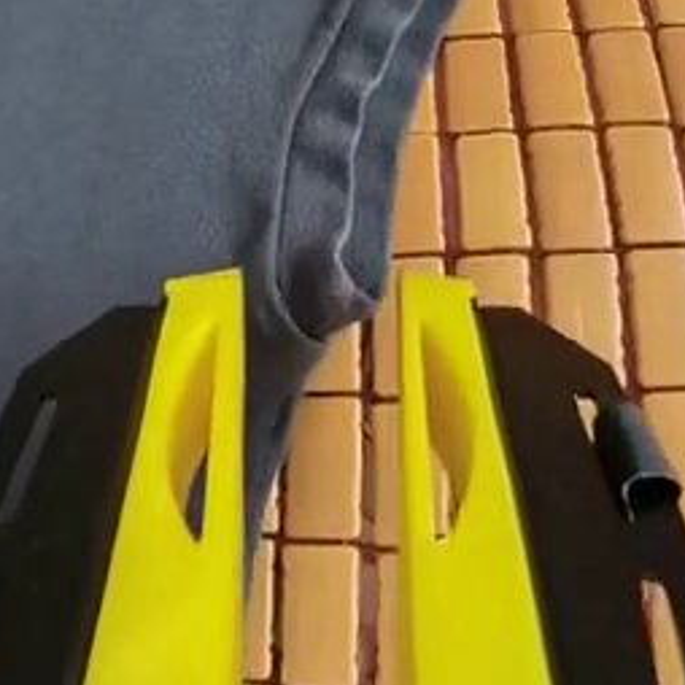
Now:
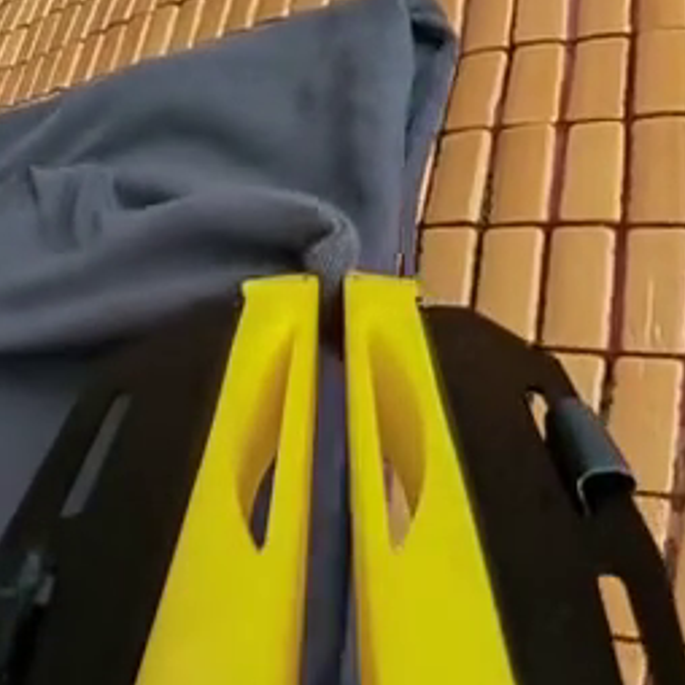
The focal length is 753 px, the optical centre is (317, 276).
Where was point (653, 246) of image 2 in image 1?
[575, 273]
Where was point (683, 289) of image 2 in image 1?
[612, 317]
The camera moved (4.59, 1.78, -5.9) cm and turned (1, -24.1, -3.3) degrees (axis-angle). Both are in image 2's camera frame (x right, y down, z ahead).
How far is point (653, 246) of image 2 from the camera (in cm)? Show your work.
Same point in image 1: (575, 273)
Lens distortion: too large to triangulate
Depth ≈ 21.5 cm
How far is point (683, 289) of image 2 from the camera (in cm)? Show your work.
Same point in image 1: (612, 317)
Lens distortion: too large to triangulate
Depth ≈ 20.6 cm
